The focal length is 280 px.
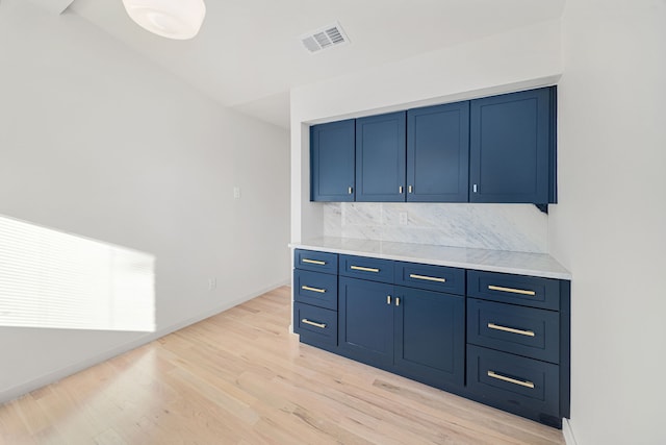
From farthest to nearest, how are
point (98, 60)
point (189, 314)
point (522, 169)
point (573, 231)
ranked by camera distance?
1. point (189, 314)
2. point (98, 60)
3. point (522, 169)
4. point (573, 231)

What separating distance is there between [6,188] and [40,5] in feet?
4.55

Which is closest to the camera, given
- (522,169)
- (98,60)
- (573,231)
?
(573,231)

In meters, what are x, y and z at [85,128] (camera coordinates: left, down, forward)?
(2.09, -0.79, 2.35)

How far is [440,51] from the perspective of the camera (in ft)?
7.11

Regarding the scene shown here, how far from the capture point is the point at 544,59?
1.82 meters

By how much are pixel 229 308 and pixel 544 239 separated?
3.50m

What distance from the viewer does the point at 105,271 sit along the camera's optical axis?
2469 millimetres

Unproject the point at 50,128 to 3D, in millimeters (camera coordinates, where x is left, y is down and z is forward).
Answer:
(2181, -723, 2152)

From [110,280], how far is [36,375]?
0.78 m

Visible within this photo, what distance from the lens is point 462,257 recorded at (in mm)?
2082

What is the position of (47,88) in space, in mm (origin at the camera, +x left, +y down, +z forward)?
(2187, -1028, 2135)

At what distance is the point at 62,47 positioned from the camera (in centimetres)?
221

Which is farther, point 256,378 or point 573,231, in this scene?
point 256,378

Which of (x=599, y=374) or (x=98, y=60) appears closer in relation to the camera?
(x=599, y=374)

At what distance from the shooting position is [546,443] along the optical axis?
1604 millimetres

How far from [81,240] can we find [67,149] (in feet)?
2.43

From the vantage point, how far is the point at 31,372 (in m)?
2.05

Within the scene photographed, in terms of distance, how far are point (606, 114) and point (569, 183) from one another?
0.62m

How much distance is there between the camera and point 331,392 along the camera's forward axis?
206cm

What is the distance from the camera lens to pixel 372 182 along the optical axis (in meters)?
2.62

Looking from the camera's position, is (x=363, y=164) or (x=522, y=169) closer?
(x=522, y=169)

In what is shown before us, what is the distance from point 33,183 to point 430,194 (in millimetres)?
3049
